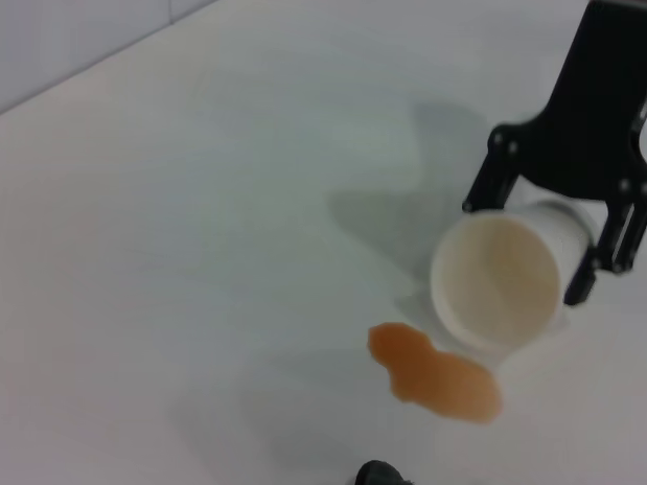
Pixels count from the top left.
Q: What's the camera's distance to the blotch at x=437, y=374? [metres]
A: It's roughly 0.333 metres from the lens.
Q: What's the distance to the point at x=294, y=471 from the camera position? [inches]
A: I'd say 11.1 inches.
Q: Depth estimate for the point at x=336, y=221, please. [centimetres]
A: 42.0 centimetres, roughly.
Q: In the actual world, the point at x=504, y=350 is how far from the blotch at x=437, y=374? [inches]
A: My estimate is 1.5 inches.
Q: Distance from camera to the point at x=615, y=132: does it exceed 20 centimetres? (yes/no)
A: yes
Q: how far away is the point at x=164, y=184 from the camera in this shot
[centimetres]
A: That's 43.1 centimetres.
